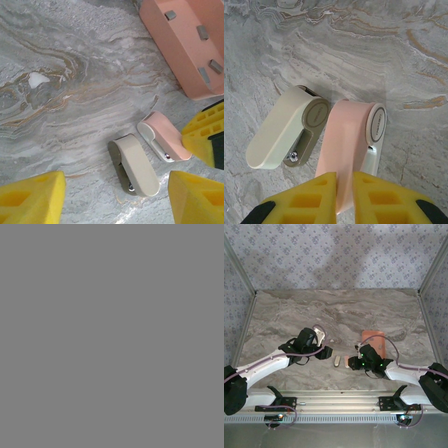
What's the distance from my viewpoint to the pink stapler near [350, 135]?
approx. 9.3 cm
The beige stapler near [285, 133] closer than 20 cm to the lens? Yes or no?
yes
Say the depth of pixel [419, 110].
approx. 10.6 cm
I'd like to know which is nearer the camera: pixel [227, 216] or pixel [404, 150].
pixel [404, 150]
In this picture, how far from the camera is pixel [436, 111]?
approx. 10.1 cm
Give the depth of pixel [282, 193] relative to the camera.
approx. 7.1 cm
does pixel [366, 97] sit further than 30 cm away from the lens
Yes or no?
no
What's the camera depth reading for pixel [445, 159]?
approx. 9.6 cm
